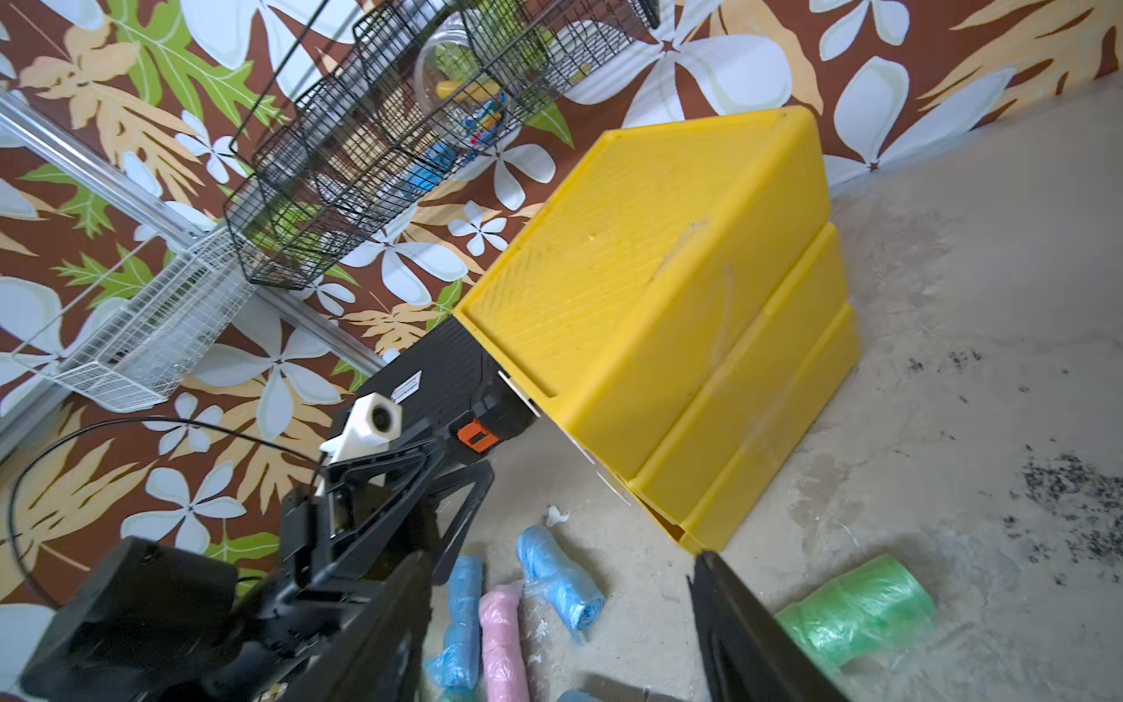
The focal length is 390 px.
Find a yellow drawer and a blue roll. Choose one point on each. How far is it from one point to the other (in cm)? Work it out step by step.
Yellow drawer: pixel (617, 300), depth ~ 21.8 cm
Blue roll: pixel (559, 581), depth ~ 35.0 cm
Gap in the image plane ~ 21.9 cm
Depth gap = 35.0 - 21.8 = 13.2 cm
Total distance = sqrt(gap in the image plane**2 + depth gap**2) = sqrt(21.9**2 + 13.2**2) = 25.6 cm
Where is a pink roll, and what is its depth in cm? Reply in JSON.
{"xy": [505, 668], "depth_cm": 34.3}
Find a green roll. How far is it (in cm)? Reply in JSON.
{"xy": [871, 610], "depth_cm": 22.9}
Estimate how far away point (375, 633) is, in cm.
6.9
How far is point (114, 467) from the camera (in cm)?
58.6
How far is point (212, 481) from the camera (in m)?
0.673
